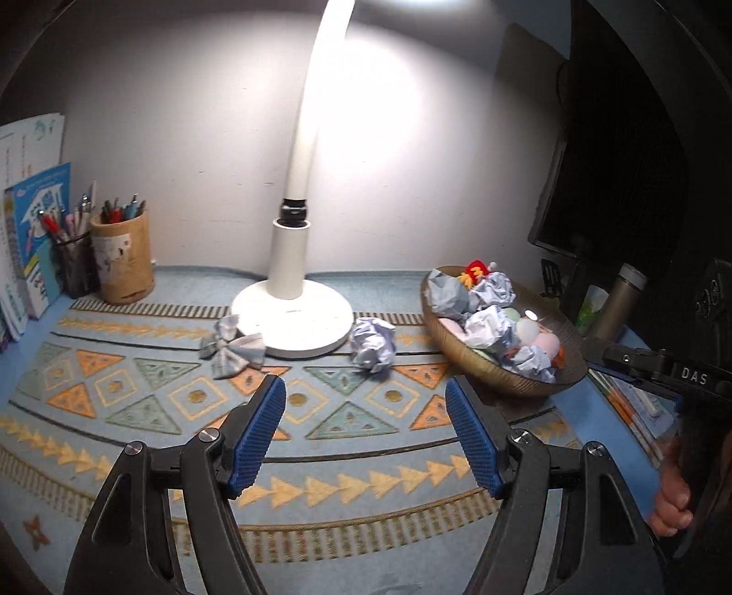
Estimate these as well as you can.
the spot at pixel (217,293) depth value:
371 mm
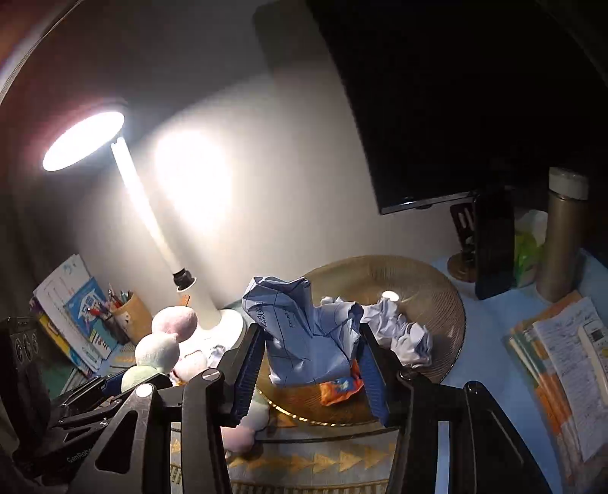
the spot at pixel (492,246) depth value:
260 mm
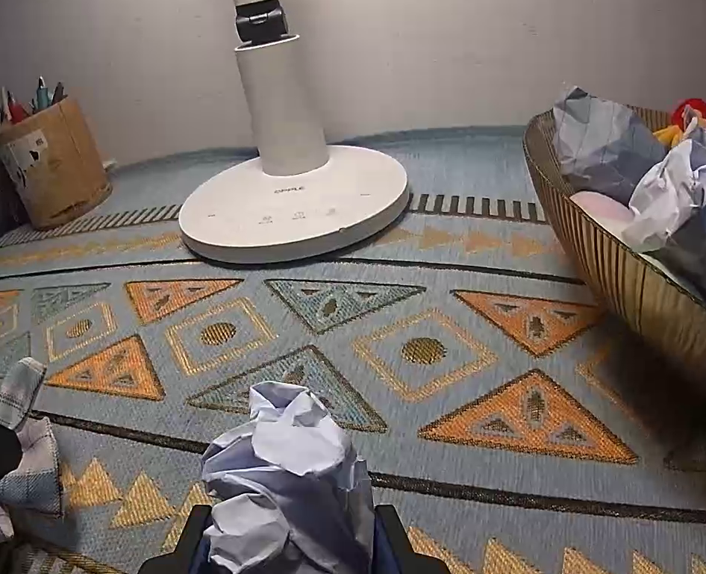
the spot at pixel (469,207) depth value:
297 mm
